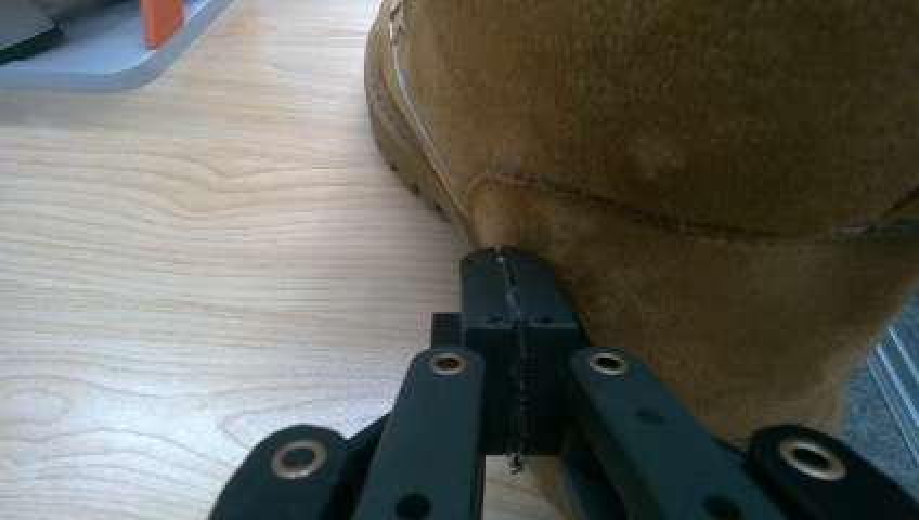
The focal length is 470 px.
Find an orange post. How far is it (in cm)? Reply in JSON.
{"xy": [161, 33], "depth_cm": 29.4}
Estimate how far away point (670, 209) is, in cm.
9.3
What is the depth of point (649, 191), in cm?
9.3
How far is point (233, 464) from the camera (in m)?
0.146
